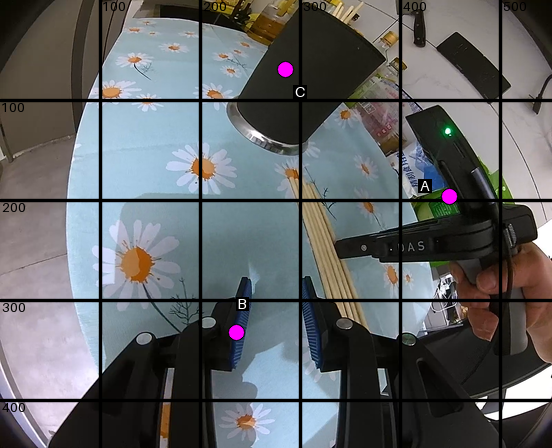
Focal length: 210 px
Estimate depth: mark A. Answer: Around 0.306 meters.
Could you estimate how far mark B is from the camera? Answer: Around 0.078 meters.
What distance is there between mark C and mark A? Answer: Around 0.364 meters.
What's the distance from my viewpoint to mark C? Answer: Around 0.159 meters.
